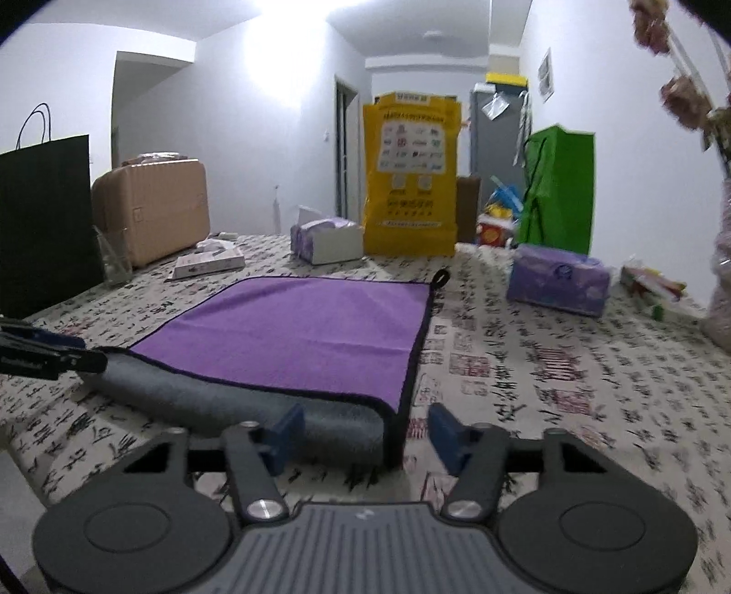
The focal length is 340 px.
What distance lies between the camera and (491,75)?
2423 millimetres

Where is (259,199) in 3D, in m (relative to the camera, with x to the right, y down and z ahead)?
(-1.012, -1.214, 2.909)

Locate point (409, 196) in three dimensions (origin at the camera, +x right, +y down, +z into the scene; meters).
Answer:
(0.073, -0.233, 0.563)

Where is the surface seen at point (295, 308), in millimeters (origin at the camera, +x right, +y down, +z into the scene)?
(-83, -24, 382)

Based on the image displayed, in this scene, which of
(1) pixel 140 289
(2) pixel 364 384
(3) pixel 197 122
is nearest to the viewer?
(2) pixel 364 384

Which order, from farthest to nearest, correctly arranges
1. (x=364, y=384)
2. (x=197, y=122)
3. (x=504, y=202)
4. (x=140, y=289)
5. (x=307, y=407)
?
(x=197, y=122) > (x=504, y=202) > (x=140, y=289) > (x=364, y=384) > (x=307, y=407)

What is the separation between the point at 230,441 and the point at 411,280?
43.3 centimetres

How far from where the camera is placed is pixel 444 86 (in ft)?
12.28

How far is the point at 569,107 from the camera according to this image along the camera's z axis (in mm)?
1293

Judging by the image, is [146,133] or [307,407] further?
[146,133]

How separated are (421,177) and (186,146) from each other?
3.50 metres

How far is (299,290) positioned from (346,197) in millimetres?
3902

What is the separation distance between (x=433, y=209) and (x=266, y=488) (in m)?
0.59

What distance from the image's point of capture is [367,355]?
28.9 centimetres

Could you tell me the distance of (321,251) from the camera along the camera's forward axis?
0.56 meters

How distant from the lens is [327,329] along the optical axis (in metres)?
0.33

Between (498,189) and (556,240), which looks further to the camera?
(498,189)

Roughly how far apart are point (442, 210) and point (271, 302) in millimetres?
361

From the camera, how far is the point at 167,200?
0.65m

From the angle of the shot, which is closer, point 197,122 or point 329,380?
point 329,380

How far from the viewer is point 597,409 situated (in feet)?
0.70

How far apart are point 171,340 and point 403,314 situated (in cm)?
25.0

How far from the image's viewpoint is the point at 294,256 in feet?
2.12
